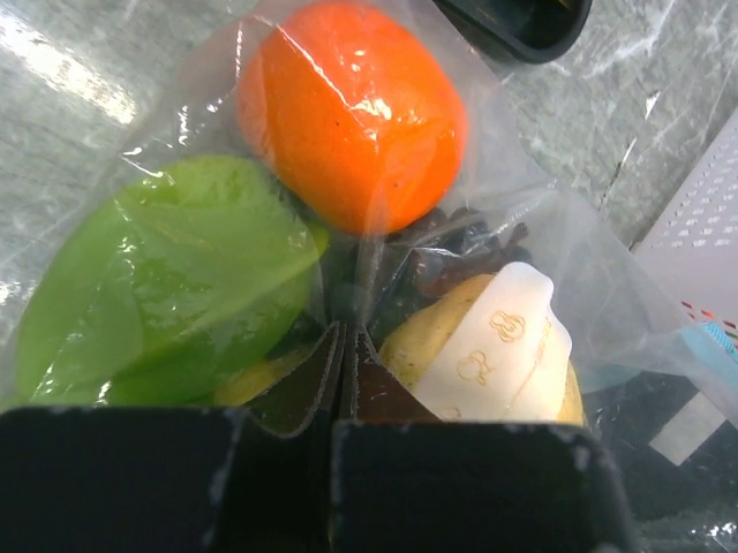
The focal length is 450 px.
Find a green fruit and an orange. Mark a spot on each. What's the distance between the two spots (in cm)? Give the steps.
Green fruit: pixel (182, 279), depth ≈ 12.0 cm
Orange: pixel (352, 112), depth ≈ 11.9 cm
Offset in the image plane ≈ 6.3 cm
Depth offset = 12.0 − 11.9 = 0.1 cm
Straight-line distance = √(offset in the image plane² + depth offset²) = √(6.3² + 0.1²) = 6.3 cm
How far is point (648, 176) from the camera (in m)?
0.329
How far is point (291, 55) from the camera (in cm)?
12.1
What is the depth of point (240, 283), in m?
0.126
